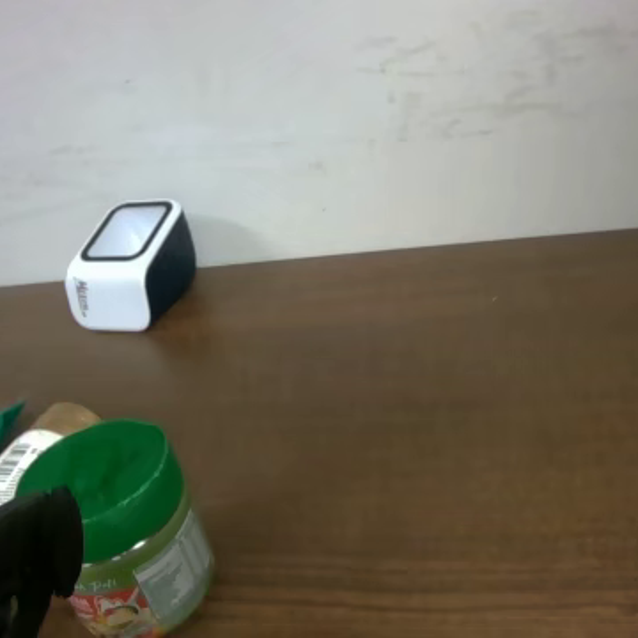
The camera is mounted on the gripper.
Input: If a push sent the barcode near column 9, row 461 sliding away from the jar near column 147, row 555, which direction would it head from the camera's viewpoint, left or right?
Output: Left
Input: If the image were wrongly displayed as its mirror image, which way would one look from the barcode near column 9, row 461 to find the jar near column 147, row 555, right or left?
Output: Left
